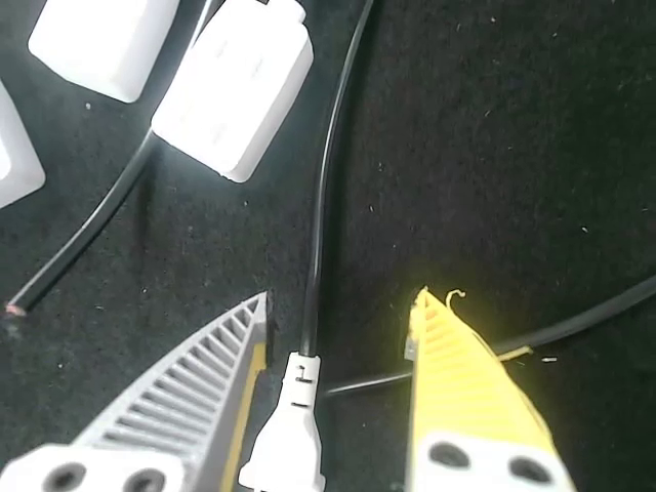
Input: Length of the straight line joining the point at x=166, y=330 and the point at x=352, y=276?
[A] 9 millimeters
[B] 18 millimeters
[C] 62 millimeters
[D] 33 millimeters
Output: C
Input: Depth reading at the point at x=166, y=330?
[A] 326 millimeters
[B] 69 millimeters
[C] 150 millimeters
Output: C
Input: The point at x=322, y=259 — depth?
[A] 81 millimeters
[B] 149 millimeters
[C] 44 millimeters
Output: B
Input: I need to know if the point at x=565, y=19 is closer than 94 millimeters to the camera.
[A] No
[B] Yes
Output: A
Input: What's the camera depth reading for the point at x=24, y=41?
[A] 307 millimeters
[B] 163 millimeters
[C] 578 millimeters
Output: B
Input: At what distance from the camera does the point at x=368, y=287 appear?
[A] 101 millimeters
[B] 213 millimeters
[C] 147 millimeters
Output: C
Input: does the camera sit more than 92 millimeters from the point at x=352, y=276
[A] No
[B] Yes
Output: B
